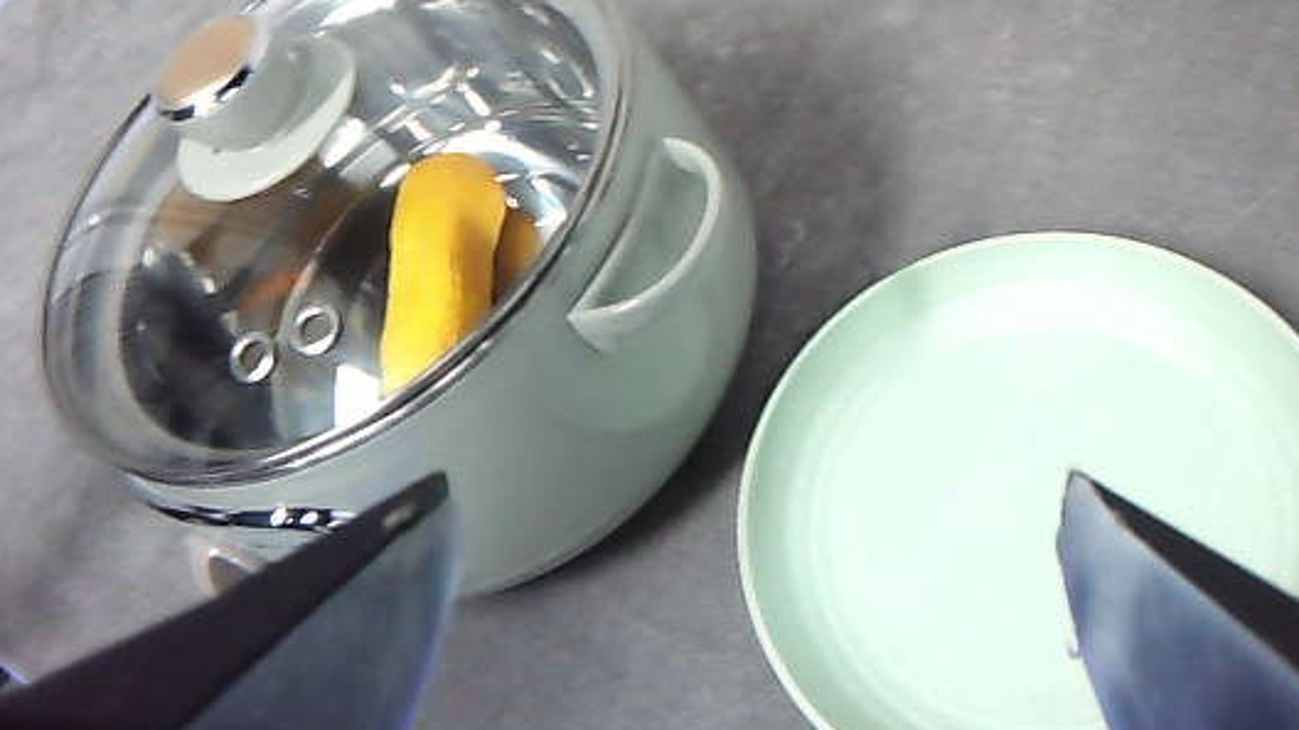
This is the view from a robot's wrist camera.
The breadth of the steamer @ (x=569, y=362) is about 21.9 centimeters.
The depth of the steamer @ (x=569, y=362) is 35.3 centimeters.
